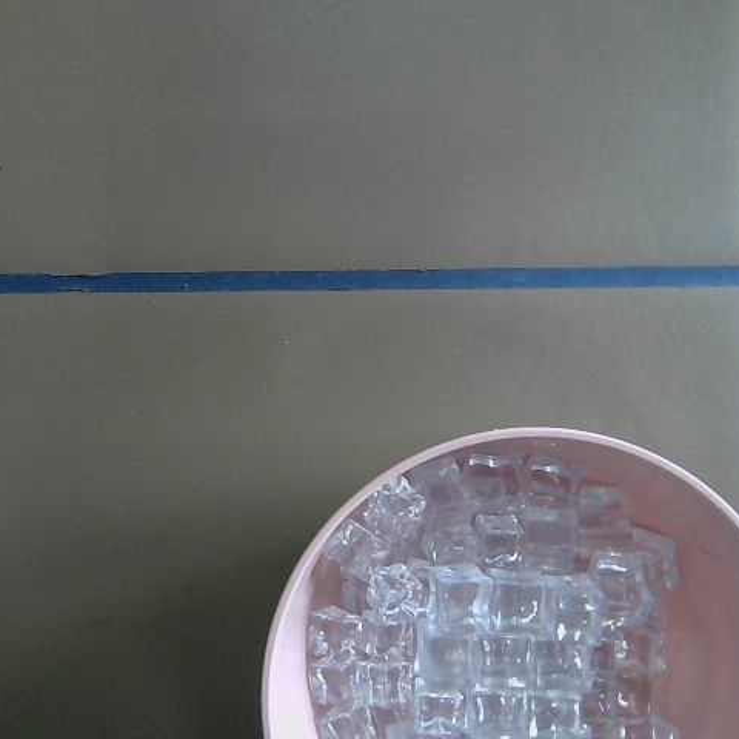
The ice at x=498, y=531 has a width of 0.7 inches.
